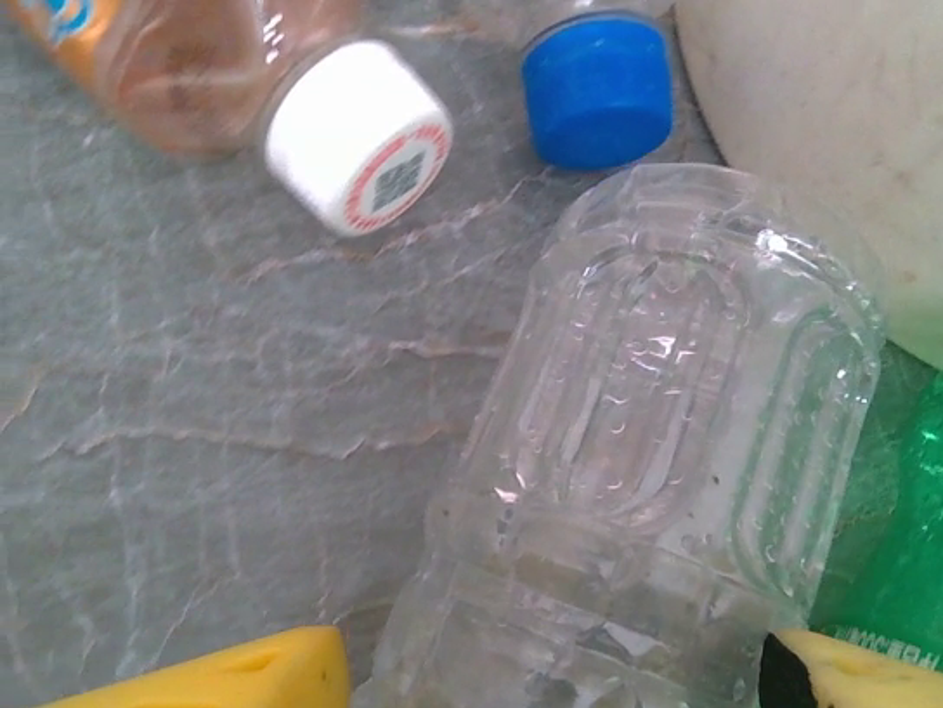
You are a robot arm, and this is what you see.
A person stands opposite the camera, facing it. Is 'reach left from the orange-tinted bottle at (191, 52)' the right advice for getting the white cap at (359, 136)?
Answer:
yes
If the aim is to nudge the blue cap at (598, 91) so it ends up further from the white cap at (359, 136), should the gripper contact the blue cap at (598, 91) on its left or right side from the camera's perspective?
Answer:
left
